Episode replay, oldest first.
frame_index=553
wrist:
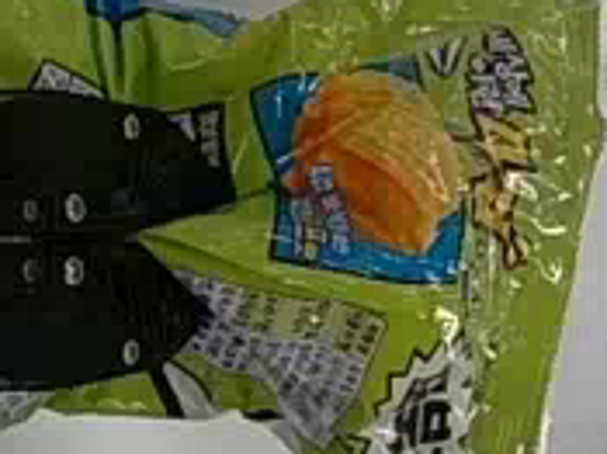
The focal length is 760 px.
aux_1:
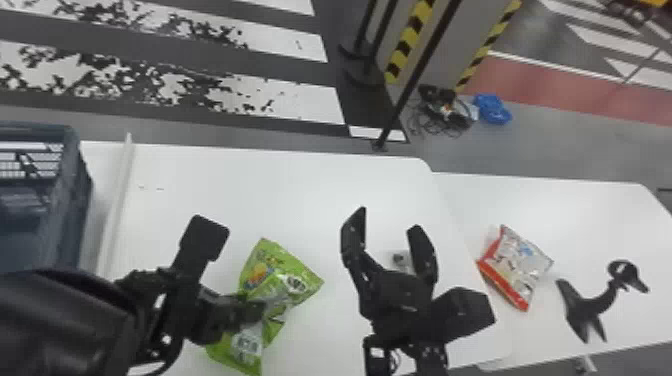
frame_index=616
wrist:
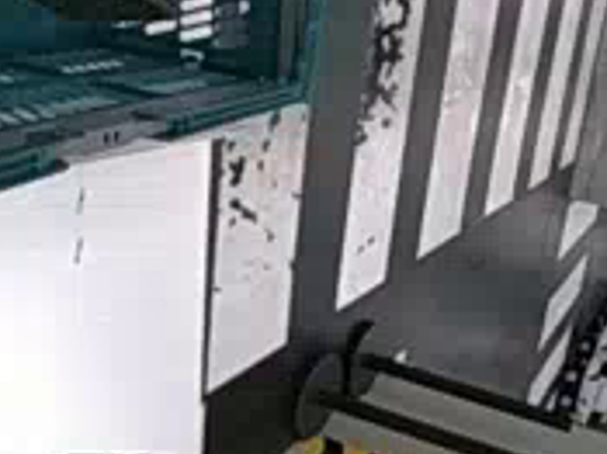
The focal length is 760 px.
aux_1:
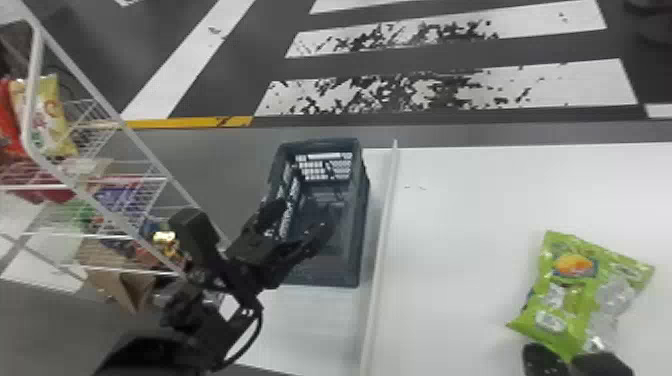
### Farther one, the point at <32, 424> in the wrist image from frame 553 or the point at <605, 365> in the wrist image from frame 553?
The point at <605, 365> in the wrist image from frame 553.

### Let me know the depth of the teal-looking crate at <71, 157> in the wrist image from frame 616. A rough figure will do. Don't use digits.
Three hundred thirty-two millimetres.

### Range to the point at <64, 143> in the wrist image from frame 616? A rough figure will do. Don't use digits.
Three hundred twenty-seven millimetres.

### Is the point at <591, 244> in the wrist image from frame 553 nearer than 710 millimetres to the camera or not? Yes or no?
Yes.

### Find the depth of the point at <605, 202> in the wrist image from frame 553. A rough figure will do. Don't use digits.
Three hundred fifty-six millimetres.

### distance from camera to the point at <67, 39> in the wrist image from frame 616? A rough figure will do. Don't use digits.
Five hundred millimetres.

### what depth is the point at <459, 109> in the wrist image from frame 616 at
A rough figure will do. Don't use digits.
Three thousand three hundred forty-four millimetres.

